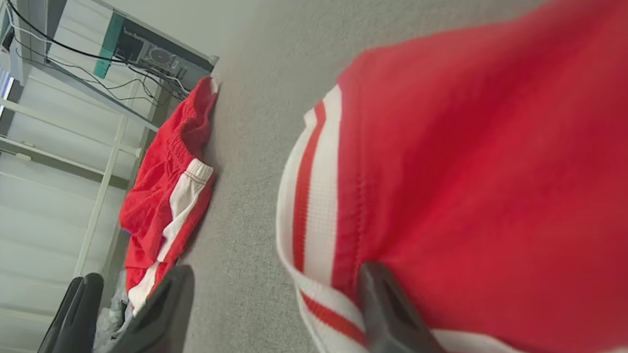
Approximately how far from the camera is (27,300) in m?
2.05

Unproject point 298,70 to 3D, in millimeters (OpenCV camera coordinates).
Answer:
(-11, -70, 291)

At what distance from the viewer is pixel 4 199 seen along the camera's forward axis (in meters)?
2.04

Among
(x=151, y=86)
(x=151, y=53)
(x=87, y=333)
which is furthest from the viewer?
(x=151, y=86)

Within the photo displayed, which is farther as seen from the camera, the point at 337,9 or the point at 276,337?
the point at 337,9

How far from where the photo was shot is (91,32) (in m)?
2.03

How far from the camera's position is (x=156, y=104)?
7.736 ft

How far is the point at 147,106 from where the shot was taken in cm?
233.2

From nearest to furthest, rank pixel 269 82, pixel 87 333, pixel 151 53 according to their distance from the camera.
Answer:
pixel 87 333 < pixel 269 82 < pixel 151 53

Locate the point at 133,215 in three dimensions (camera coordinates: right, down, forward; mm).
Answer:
(-197, 41, 431)

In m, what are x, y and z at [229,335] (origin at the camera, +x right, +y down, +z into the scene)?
(-0.055, 0.103, 0.252)

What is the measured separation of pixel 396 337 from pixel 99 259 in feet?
8.45

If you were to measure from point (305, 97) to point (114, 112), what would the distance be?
8.008ft

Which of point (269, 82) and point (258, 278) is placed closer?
point (258, 278)

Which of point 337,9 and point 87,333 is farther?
point 337,9

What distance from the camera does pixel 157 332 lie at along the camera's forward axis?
74mm

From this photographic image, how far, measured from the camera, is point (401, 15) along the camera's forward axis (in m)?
0.21

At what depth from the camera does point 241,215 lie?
28.6 centimetres

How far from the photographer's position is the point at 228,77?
0.46 m

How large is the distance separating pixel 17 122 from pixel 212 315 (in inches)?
93.69

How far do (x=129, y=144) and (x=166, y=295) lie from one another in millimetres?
2586

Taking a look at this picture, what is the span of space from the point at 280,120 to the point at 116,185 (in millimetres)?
2375

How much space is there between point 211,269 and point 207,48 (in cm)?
94.0
